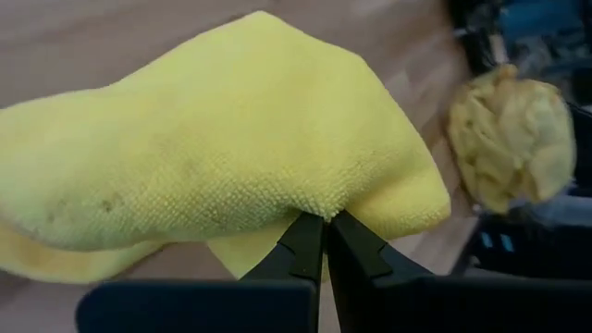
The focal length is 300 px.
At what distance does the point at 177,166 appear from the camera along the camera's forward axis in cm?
10.4

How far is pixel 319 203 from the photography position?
96 millimetres

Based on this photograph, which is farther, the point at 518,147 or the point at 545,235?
the point at 545,235

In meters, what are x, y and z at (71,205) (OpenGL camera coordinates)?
(-0.078, -0.013, -0.102)

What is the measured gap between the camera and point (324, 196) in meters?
0.096

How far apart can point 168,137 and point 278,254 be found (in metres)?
0.067

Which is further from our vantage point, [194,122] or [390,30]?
[390,30]

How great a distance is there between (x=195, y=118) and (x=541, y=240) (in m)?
0.874

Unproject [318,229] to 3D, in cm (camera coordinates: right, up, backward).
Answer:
(0.6, -1.7, -8.3)

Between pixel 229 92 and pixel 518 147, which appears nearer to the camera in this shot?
pixel 229 92

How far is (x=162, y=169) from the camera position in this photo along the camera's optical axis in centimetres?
10.4

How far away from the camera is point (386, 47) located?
1.295ft

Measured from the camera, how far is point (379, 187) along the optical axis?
110mm

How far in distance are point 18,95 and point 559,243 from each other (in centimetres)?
94.8

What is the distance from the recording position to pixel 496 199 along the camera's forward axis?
0.505m

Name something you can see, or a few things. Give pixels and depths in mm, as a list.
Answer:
- yellow towel [213,158]: 103 mm

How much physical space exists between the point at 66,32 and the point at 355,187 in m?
0.212

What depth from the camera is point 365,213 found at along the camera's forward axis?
0.364 feet
